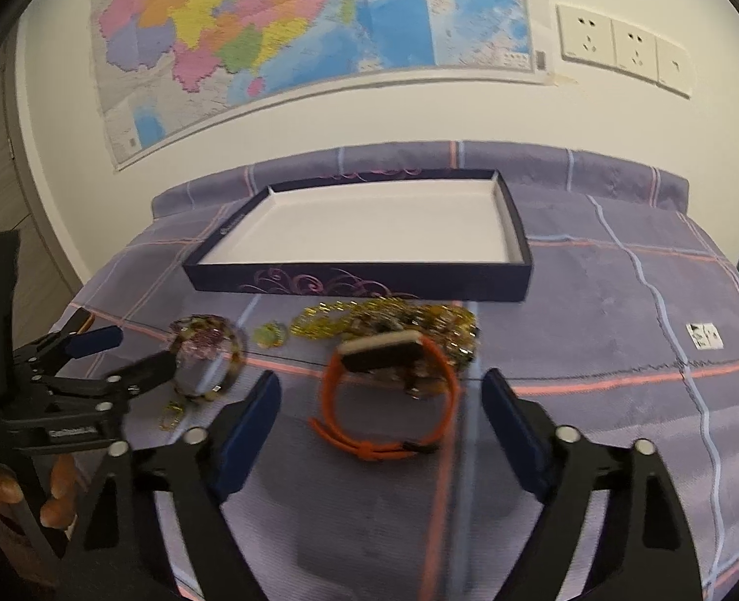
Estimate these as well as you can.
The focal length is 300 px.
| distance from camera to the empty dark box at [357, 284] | 0.213 m |
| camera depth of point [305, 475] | 0.131 m |
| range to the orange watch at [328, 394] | 0.146 m |
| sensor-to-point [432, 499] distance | 0.113 m |
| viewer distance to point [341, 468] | 0.133 m |
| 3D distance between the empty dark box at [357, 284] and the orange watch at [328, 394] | 0.090 m |
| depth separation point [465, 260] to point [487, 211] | 0.054 m |
